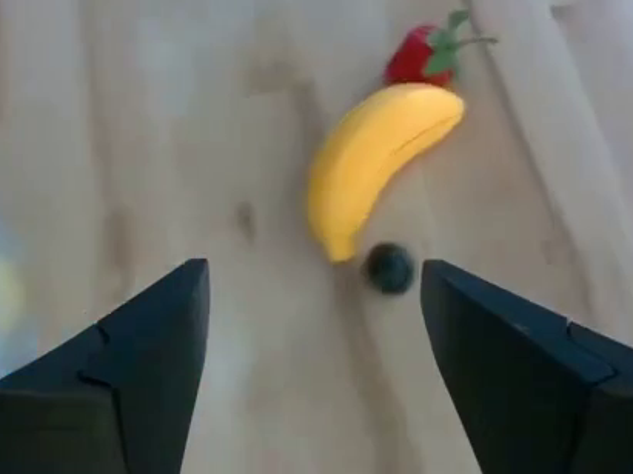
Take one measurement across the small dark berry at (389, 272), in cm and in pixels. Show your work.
Real span ≈ 2.3 cm
Endpoints: (389, 242), (389, 294)
Span in pixels = 294 − 242 = 52 px
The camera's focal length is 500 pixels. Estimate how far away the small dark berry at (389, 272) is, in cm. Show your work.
Depth = focal length × real span / span in pixels = 500 × 2.3 / 52 = 22.1 cm
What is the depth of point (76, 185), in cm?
27.0
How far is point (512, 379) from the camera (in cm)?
7.5
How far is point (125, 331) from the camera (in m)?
0.071
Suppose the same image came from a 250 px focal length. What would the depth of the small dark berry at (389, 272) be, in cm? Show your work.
Depth = focal length × real span / span in pixels = 250 × 2.3 / 52 = 11.1 cm
